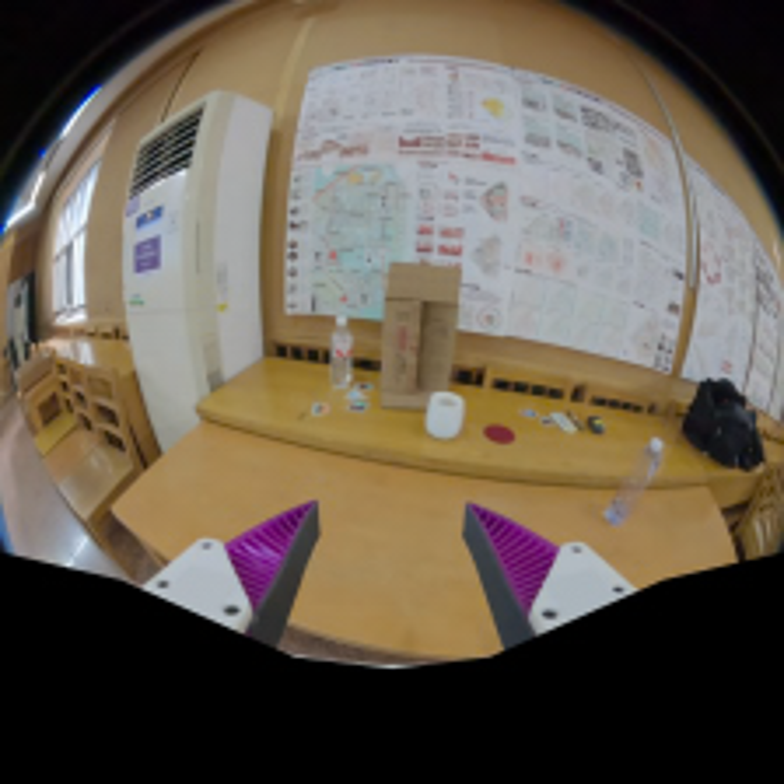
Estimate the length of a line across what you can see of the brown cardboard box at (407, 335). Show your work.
Actual size: about 21.5 cm
Edge pixels: (382, 333), (452, 339)
Apparent size = sqrt((452 - 382)^2 + (339 - 333)^2) = 70 px
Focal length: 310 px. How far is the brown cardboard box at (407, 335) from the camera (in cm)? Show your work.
Depth = focal length * actual size / apparent size = 310 * 21.5 / 70 = 95.2 cm
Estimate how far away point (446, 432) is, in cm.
74.3
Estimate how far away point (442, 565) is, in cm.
48.4
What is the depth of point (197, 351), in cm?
83.2
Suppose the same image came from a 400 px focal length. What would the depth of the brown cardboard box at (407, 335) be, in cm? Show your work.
Depth = focal length * actual size / apparent size = 400 * 21.5 / 70 = 122.9 cm
